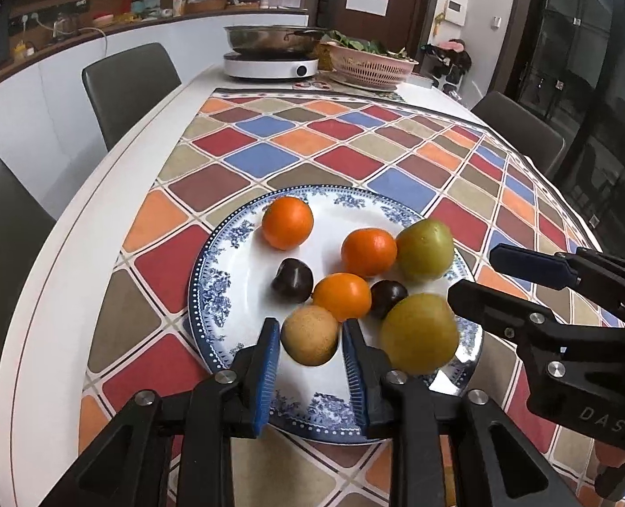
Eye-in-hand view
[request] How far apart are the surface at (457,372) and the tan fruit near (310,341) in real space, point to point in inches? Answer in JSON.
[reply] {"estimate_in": 4.4}
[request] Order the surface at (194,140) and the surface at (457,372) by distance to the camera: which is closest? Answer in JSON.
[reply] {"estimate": "surface at (457,372)"}
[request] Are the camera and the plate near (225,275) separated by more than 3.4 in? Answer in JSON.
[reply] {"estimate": true}
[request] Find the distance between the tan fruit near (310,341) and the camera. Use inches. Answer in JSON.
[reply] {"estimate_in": 4.3}
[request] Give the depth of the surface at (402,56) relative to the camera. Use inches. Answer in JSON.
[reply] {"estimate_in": 23.5}
